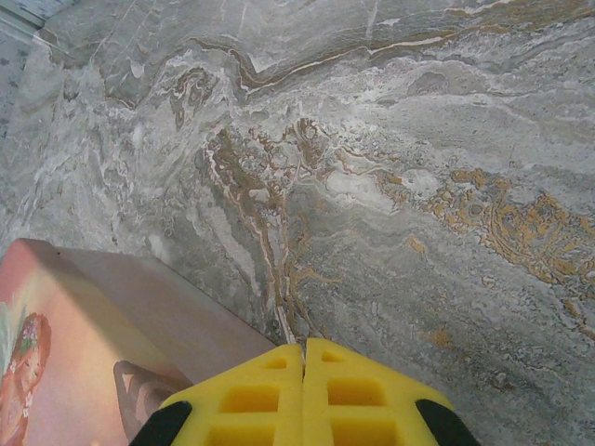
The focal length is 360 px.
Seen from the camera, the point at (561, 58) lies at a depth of 13.7 centimeters.
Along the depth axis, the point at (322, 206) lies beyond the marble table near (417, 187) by 2.7 centimeters.
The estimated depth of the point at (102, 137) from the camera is 34.5 centimeters.
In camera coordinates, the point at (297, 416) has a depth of 6.0 centimeters.
